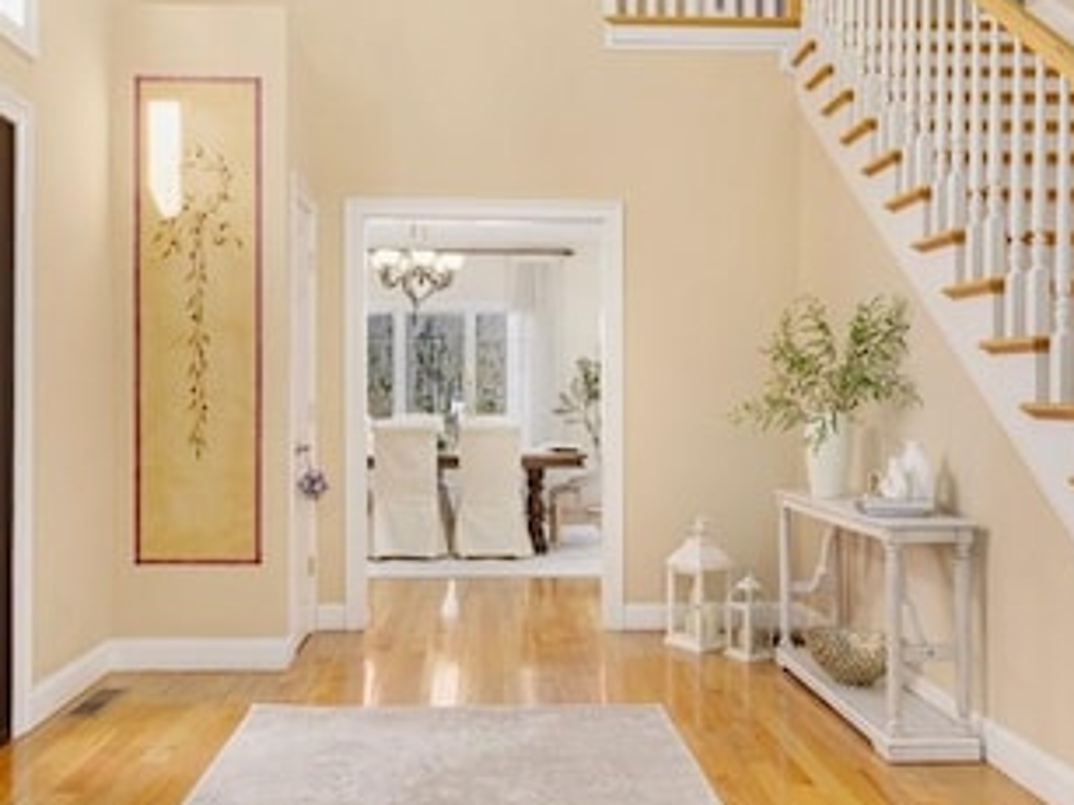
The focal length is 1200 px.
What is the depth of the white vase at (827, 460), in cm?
458.2
